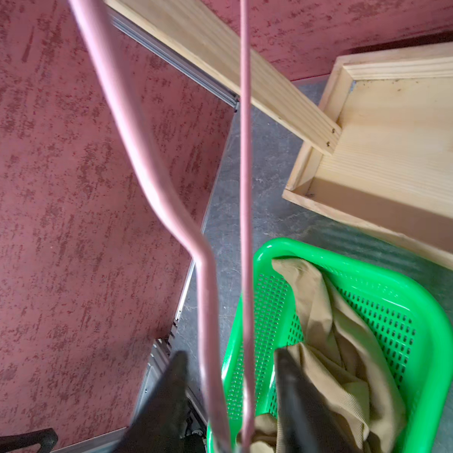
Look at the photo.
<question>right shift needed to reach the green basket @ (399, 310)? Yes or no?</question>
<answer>yes</answer>
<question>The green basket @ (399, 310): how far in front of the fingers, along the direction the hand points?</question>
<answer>0.191 metres more.</answer>
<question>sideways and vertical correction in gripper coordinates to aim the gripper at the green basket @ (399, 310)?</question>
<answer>The gripper should go 0.226 metres to the right and 0.161 metres down.</answer>
